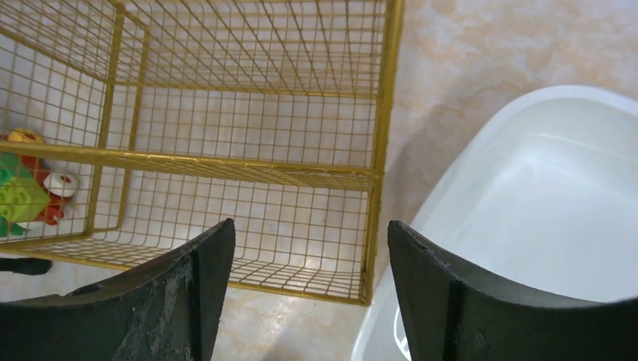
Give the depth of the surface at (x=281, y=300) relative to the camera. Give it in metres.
0.308 m

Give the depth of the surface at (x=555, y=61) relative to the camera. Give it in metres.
0.283 m

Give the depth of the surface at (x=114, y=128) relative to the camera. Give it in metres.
0.342 m

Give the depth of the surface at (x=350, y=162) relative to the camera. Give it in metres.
0.304 m

